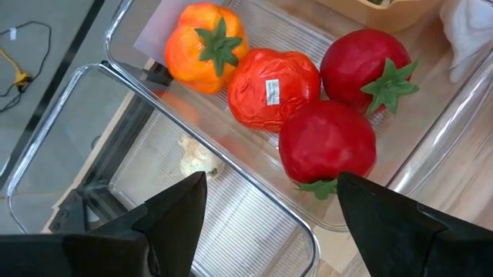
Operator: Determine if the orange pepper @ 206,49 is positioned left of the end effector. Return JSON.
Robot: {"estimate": true}
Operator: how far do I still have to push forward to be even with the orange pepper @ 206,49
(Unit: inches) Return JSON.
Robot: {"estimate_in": 5.1}
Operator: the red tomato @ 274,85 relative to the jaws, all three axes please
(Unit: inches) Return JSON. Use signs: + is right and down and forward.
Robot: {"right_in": 0.4, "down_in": -1.2, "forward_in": 4.1}
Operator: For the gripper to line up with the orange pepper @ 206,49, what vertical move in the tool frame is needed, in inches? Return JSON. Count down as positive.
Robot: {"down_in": -2.2}
